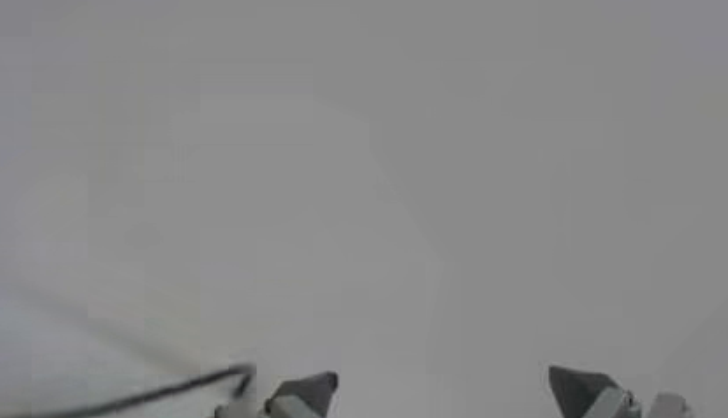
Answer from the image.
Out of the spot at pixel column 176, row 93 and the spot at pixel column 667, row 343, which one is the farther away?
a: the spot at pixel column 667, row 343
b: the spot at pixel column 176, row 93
b
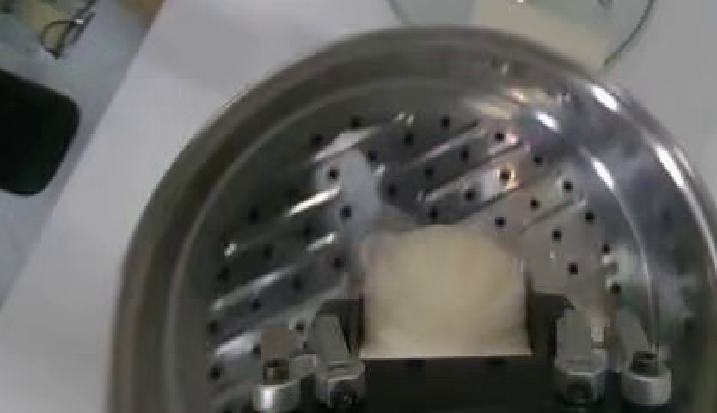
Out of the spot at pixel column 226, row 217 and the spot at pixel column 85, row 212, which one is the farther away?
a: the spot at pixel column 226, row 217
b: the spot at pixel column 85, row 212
b
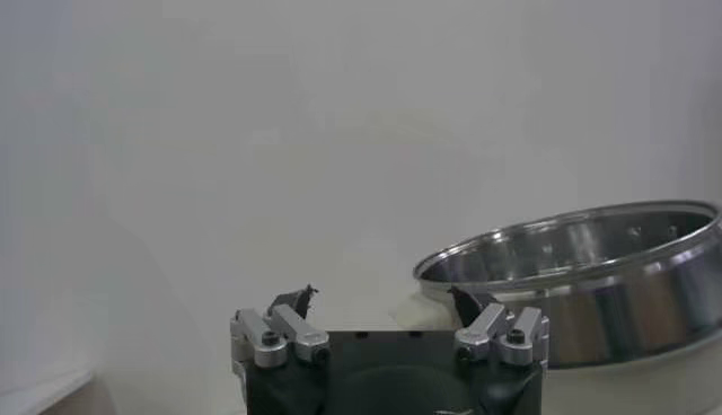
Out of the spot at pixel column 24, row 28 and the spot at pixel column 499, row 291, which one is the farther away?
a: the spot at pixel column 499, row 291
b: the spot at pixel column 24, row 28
b
